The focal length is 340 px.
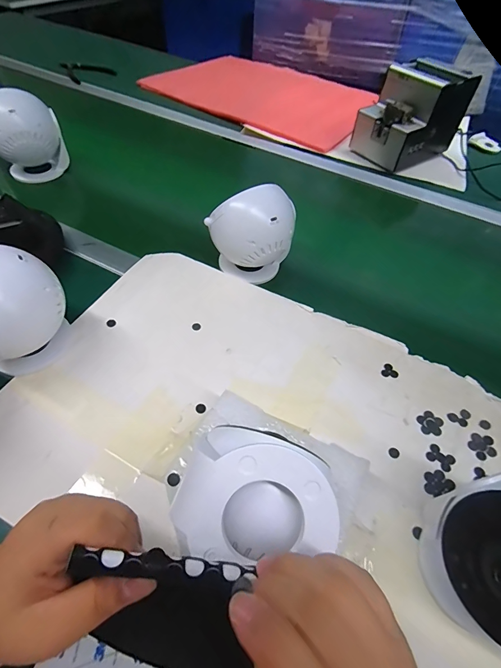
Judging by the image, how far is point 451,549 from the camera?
0.249 metres

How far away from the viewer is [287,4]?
919 millimetres

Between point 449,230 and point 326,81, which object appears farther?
point 449,230

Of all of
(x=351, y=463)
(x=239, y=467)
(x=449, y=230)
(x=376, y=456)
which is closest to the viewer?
(x=239, y=467)

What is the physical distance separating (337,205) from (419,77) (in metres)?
0.524

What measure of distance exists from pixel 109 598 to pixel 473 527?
235 mm

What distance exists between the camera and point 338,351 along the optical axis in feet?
1.347

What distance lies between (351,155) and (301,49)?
0.485 m

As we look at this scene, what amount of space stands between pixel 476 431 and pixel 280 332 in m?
0.235

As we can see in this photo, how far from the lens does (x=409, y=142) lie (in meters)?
0.656

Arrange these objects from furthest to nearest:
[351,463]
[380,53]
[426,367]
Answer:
[380,53] → [426,367] → [351,463]

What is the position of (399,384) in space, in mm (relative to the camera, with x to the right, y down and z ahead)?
(169, 57, 389)

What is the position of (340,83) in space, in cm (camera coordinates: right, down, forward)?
(26.2, -72.7, 99.6)

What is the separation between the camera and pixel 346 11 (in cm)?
86.6

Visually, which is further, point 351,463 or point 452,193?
point 452,193

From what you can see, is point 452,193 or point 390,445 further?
point 452,193

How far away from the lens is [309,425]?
0.355 m

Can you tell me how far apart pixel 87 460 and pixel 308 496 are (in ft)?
0.727

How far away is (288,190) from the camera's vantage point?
116.3cm

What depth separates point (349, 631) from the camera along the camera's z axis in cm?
13.3

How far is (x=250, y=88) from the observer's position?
0.920 m

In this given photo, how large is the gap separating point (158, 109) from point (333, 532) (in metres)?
0.956

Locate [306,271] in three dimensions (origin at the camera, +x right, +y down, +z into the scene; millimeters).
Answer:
(215, -238, 1306)
